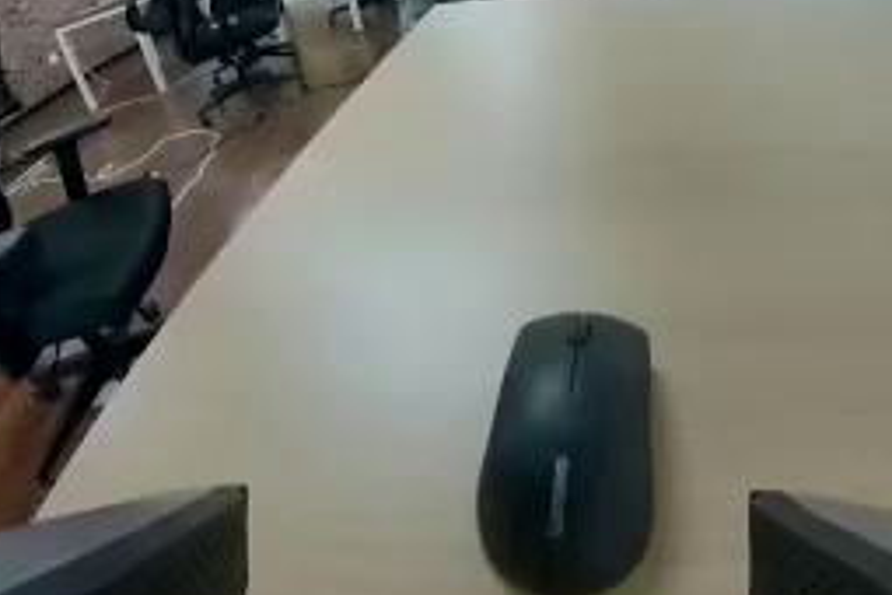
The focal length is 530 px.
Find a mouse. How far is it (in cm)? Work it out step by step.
Position in the image: (568, 435)
Endpoints: (484, 455), (652, 455)
Apparent size = 652 - 484 = 168 px
Actual size ≈ 5.5 cm
Depth = focal length * actual size / apparent size = 530 * 5.5 / 168 = 17.4 cm
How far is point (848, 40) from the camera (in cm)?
55.3
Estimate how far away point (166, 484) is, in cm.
20.0
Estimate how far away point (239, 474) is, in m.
0.203
